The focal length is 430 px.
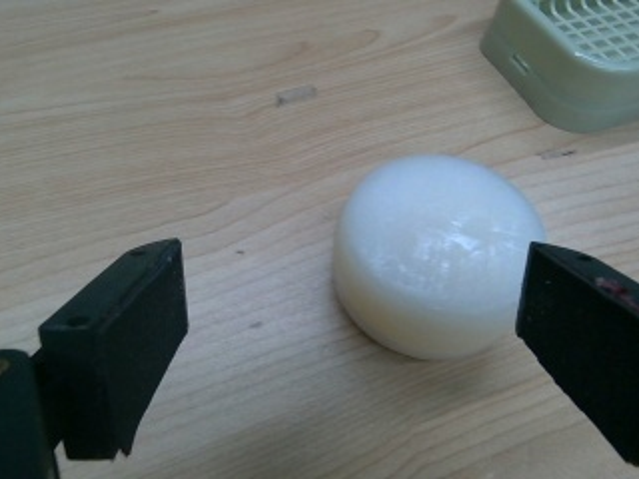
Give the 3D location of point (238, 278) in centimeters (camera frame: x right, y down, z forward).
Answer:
(-3.0, 1.5, 16.1)

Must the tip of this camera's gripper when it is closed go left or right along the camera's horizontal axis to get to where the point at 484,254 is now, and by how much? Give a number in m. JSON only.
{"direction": "right", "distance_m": 0.040}

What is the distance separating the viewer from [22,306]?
151 millimetres

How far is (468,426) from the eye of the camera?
136 mm

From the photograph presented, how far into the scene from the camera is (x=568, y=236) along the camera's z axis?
17.6 cm

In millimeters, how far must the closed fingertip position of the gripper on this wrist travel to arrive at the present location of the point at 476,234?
43

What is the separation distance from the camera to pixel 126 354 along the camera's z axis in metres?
0.068

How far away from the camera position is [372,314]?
0.425 feet

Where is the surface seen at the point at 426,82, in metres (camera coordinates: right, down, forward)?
(0.055, -0.081, 0.224)

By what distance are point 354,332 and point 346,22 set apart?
18.7 cm

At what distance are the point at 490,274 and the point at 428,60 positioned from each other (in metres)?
0.153

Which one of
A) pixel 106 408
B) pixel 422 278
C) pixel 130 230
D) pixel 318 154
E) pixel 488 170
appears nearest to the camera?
pixel 106 408

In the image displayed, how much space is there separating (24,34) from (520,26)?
0.262 metres

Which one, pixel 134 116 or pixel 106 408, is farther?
pixel 134 116

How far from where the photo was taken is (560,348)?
82mm

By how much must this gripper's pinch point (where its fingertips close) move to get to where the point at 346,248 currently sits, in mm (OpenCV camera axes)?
(1, -4, 20)

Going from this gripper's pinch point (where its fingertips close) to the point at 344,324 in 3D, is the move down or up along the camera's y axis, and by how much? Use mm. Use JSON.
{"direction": "down", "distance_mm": 23}

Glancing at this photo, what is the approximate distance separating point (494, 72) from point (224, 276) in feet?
0.584

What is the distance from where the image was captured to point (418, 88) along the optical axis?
0.726 ft

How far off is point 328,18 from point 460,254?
0.186 meters

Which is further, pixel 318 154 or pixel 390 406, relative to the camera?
pixel 318 154

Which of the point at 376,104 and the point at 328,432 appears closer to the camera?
the point at 328,432

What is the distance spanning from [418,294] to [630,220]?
0.118 metres

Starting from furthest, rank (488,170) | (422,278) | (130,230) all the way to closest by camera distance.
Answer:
(130,230) > (488,170) > (422,278)

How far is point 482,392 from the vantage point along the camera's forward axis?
0.141m

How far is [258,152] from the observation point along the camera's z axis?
0.194m

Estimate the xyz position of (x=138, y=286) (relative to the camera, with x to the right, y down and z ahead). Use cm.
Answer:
(-3.1, 0.8, 7.4)
